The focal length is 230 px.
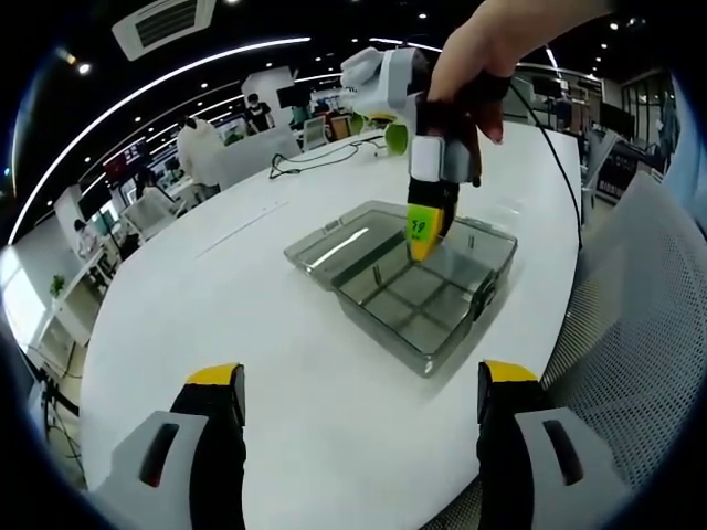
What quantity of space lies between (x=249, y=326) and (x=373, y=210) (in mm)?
240

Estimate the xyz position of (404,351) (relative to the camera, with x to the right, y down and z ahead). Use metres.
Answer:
(0.033, 0.064, 0.157)

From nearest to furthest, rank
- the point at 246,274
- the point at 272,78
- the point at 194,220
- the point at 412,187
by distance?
the point at 412,187 < the point at 246,274 < the point at 194,220 < the point at 272,78

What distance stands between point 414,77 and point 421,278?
200mm

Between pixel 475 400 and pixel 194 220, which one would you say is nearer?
pixel 475 400

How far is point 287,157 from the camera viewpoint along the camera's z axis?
3.588 ft

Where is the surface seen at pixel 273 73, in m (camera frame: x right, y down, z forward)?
(-1.957, -4.345, 3.729)

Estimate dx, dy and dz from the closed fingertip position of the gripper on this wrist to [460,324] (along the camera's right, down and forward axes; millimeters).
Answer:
(65, -17, 29)

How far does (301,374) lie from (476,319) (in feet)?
0.529

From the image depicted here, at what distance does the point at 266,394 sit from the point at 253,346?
2.47 inches

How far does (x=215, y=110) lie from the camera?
3899mm

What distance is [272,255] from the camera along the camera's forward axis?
0.356 metres

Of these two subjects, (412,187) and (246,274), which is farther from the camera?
(246,274)

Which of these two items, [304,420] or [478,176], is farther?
[478,176]

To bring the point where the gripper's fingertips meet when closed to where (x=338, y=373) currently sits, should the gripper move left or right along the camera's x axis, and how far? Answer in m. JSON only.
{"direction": "left", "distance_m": 0.021}

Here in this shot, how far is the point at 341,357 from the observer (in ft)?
0.641

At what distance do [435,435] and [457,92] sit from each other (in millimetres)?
250

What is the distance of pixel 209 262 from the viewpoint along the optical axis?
1.294ft

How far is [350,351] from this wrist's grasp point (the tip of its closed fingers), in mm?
86

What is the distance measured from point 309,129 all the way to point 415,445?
2989mm

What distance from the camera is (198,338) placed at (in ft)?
0.789

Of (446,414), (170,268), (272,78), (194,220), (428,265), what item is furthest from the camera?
(272,78)

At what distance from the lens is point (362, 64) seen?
0.141 meters

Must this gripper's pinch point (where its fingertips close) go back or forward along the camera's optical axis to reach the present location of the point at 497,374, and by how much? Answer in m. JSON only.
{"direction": "back", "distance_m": 0.031}

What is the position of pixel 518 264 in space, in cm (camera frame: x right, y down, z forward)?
(19.0, 0.1, 23.0)

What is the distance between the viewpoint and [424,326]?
0.202m

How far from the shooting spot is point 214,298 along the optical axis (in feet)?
0.982
